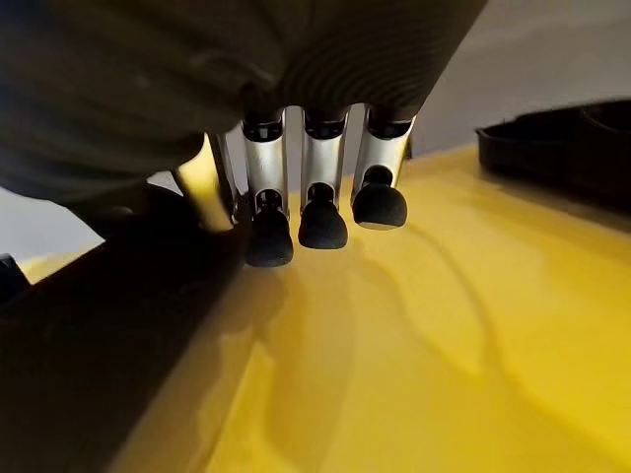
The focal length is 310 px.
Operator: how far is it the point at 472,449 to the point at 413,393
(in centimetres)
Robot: 2.8 centimetres
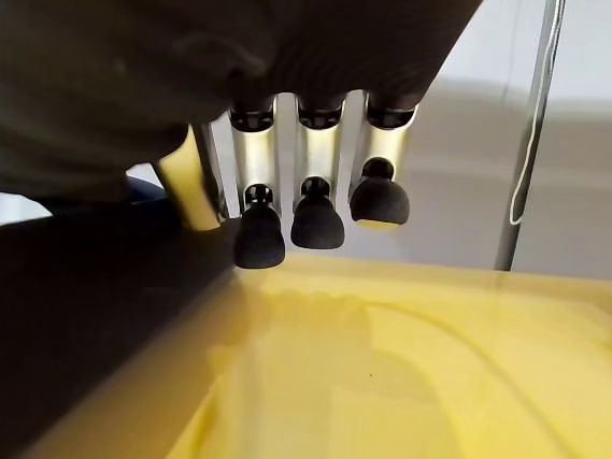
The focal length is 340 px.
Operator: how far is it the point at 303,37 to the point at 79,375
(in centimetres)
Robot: 11.3 centimetres
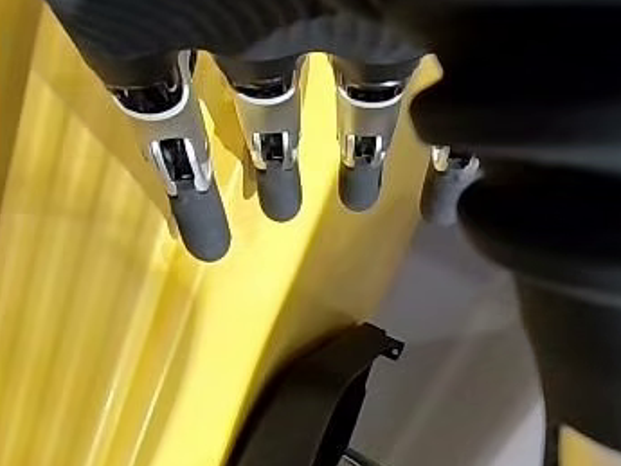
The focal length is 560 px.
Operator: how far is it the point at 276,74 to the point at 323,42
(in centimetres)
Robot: 3.5 centimetres
